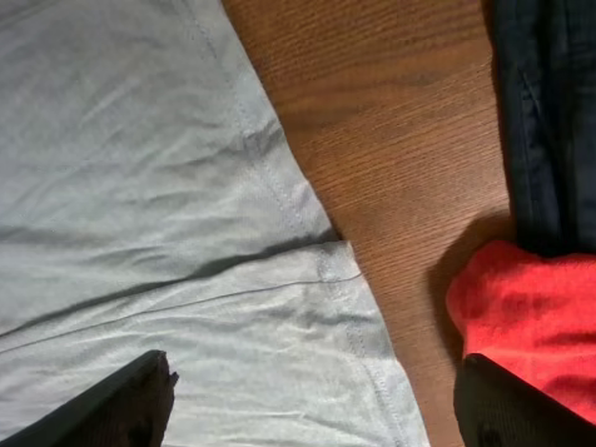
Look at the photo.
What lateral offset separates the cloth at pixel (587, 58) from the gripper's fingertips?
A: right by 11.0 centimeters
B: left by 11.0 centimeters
A
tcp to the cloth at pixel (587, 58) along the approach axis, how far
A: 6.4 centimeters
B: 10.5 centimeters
B
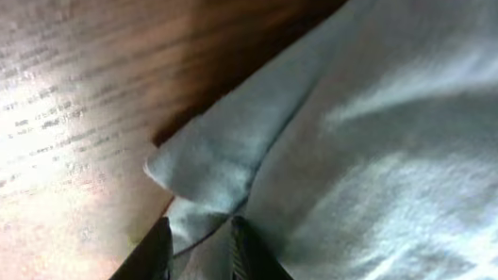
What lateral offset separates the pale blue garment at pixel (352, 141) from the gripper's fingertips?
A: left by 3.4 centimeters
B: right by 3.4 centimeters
B
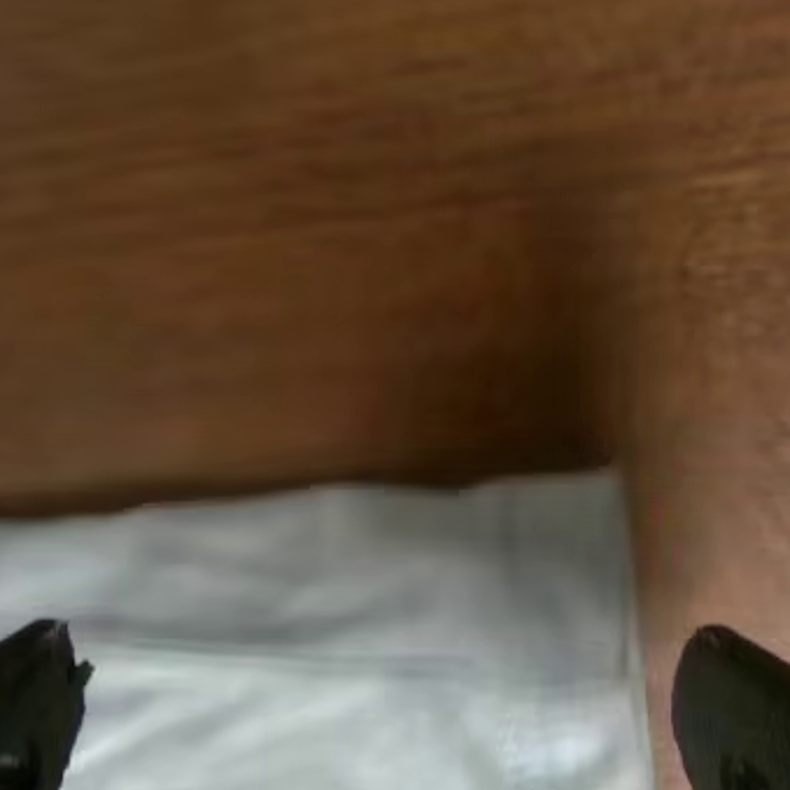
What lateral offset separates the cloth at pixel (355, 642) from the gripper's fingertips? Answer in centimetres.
left by 0.4 centimeters
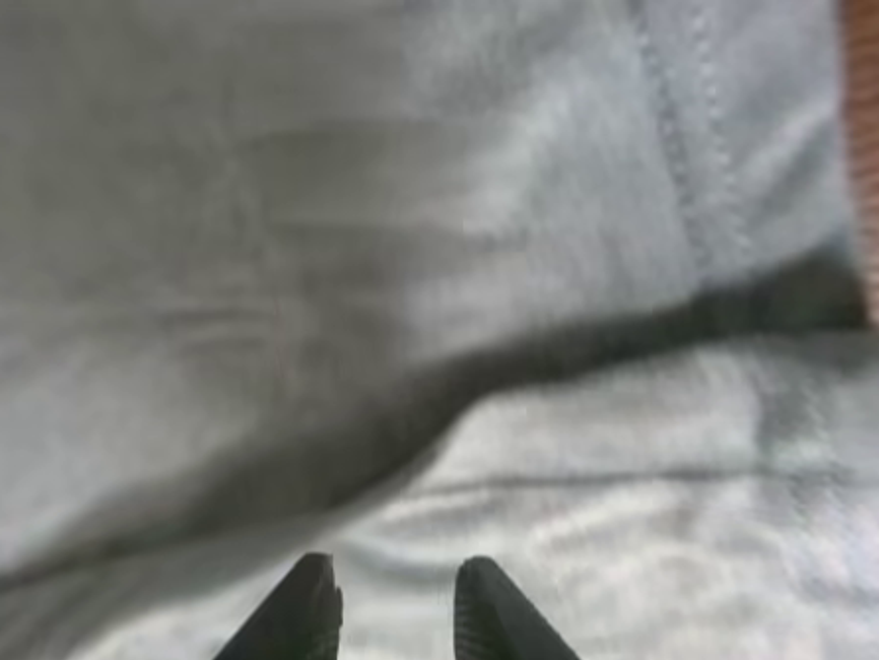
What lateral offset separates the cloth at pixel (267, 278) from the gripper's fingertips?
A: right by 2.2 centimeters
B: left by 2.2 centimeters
B
